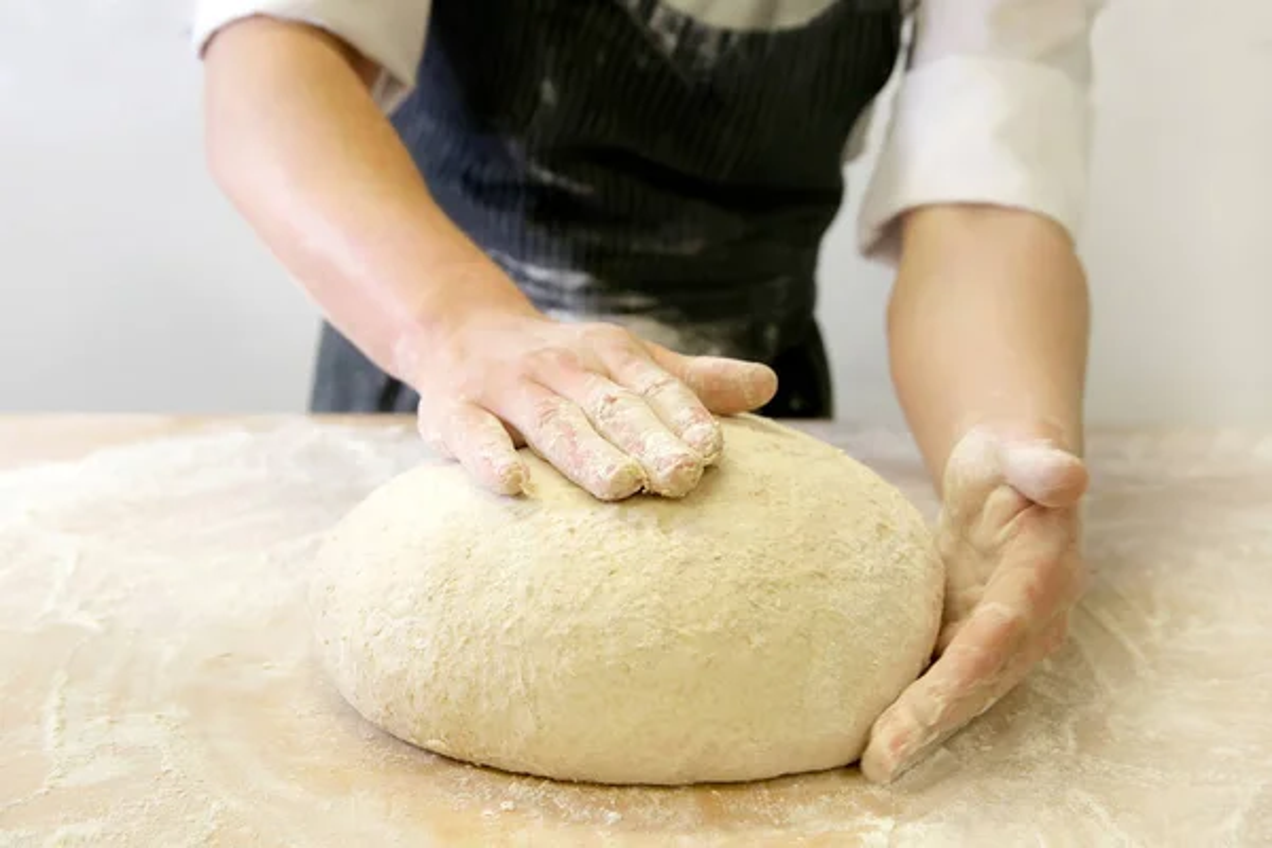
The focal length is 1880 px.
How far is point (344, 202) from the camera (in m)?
1.192
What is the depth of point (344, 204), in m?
1.192
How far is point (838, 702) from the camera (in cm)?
96.1
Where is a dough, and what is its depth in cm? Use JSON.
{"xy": [634, 617], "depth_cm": 94.5}
